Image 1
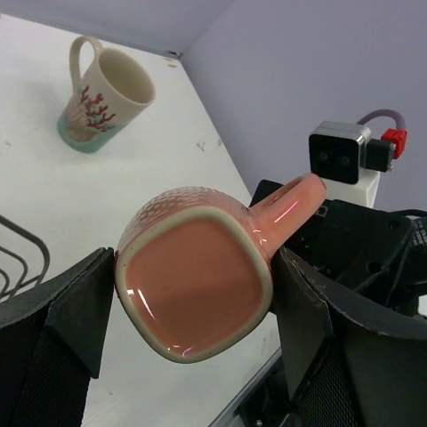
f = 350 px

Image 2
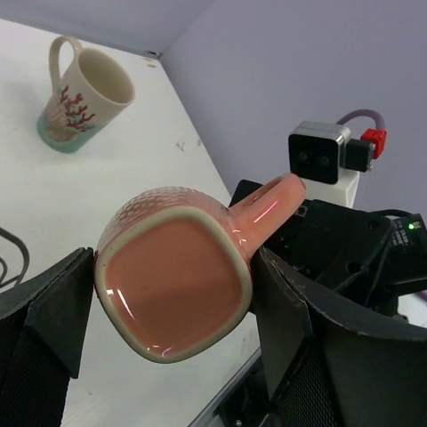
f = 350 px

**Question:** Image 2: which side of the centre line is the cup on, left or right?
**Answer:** left

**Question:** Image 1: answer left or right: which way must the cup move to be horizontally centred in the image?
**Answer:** right

